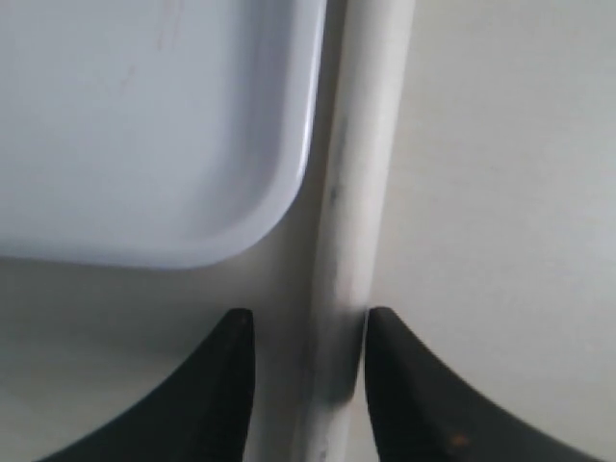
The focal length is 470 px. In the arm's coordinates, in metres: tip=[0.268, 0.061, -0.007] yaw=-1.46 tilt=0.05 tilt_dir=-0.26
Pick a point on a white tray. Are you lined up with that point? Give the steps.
White tray: at (157, 117)
Spot straight below the gripper: (312, 346)
Offset right in the picture ≈ -0.037 m
Offset up in the picture ≈ 0.054 m
Picture right, in the arm's axes = (cos(yaw), sin(yaw)) = (cos(-1.46), sin(-1.46)) = (0.111, -0.994)
Picture up, in the arm's axes = (-sin(yaw), cos(yaw)) = (0.994, 0.111)
Move = offset right × picture right + offset up × picture up = -0.037 × (0.111, -0.994) + 0.054 × (0.994, 0.111) = (0.050, 0.043) m
Target = tip + move = (0.268, 0.061) + (0.050, 0.043) = (0.318, 0.104) m
Length of the move = √(0.050² + 0.043²) = 0.066 m
Lined up (within 0.02 m)? 0.066 ≥ 0.02, so no
